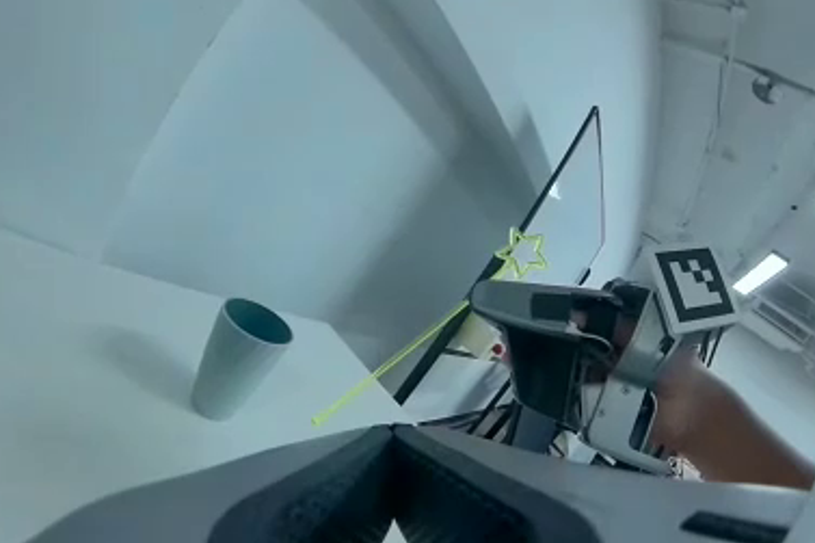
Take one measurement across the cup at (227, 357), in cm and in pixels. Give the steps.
True span ≈ 6.4 cm
Edges: (205, 346), (264, 376)
Span in pixels = sqrt((264 - 205)^2 + (376 - 346)^2) = 66 px
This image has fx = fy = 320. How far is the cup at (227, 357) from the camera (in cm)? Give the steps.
Depth = focal length * true span / span in pixels = 320 * 6.4 / 66 = 31.0 cm
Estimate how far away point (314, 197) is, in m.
0.797
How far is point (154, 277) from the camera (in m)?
0.632
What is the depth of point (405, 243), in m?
1.095
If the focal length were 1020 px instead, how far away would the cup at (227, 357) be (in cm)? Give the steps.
Depth = focal length * true span / span in pixels = 1020 * 6.4 / 66 = 98.9 cm
